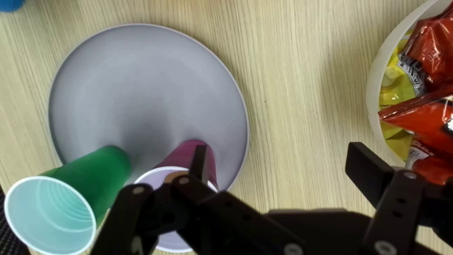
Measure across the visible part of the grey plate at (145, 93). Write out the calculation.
Real size ≈ 25.4 cm
Opposite edges: (49, 97), (246, 111)
Size in the image = √((246 - 49)² + (111 - 97)²) = 197 px
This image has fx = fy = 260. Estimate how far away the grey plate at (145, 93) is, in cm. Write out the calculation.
Depth = focal length · real size / size in the image = 260 · 25.4 / 197 = 33.5 cm
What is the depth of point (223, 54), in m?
0.319
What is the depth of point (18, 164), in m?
0.380
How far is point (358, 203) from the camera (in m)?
0.361
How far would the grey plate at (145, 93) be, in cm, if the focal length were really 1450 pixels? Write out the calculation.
Depth = focal length · real size / size in the image = 1450 · 25.4 / 197 = 187.0 cm
